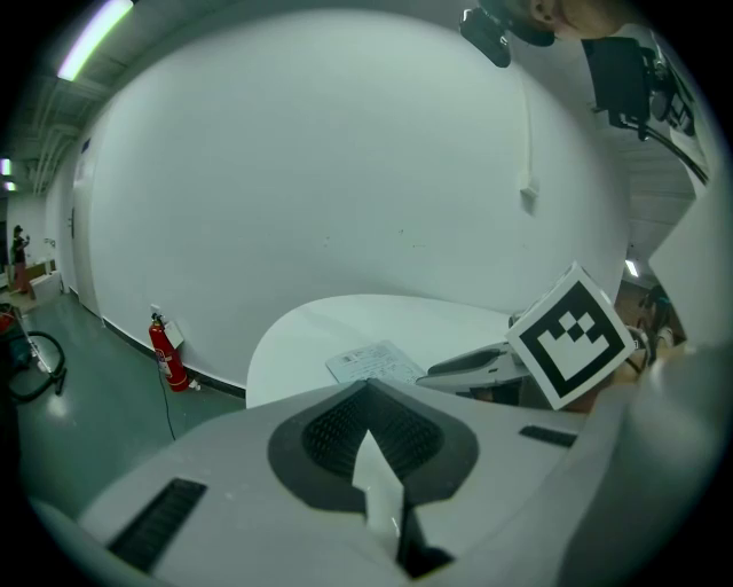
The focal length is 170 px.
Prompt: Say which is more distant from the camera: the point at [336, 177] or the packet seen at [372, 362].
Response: point at [336, 177]

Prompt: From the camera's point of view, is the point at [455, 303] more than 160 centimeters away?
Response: No.

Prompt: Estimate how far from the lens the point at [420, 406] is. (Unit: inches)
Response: 2.6

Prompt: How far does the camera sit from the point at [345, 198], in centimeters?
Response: 53.5

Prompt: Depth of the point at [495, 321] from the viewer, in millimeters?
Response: 539

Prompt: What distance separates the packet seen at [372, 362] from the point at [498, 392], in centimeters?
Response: 16.2

